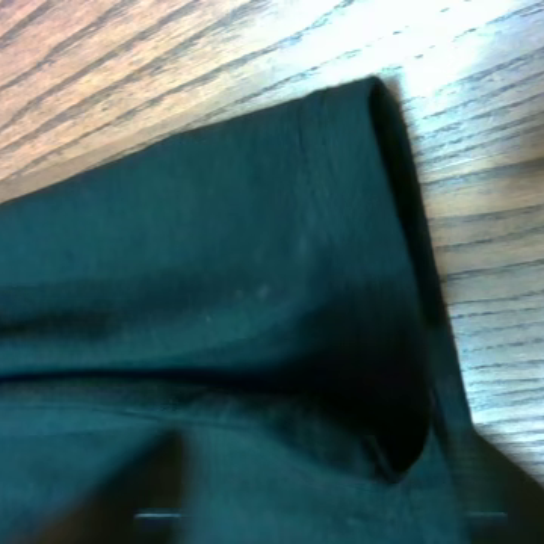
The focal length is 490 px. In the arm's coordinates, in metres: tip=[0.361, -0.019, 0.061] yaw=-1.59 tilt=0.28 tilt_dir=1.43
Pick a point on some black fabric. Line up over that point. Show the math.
Black fabric: pixel (191, 299)
Going straight down, the gripper lands at: (376, 313)
Gap right in the picture ≈ -0.063 m
Gap up in the picture ≈ -0.005 m, ignoring height (the point only appears above the landing spot because of the viewpoint)
Picture right, in the arm's axes = (cos(yaw), sin(yaw)) = (cos(-1.59), sin(-1.59)) = (-0.019, -1.000)
Picture up, in the arm's axes = (-sin(yaw), cos(yaw)) = (1.000, -0.019)
Move = gap right × picture right + gap up × picture up = -0.063 × (-0.019, -1.000) + (-0.005) × (1.000, -0.019) = (-0.004, 0.063) m
Target = tip + move = (0.361, -0.019) + (-0.004, 0.063) = (0.357, 0.044) m
Length of the move = √((-0.004)² + 0.063²) = 0.063 m
Already lined up (within 0.02 m)? 0.063 ≥ 0.02, so no
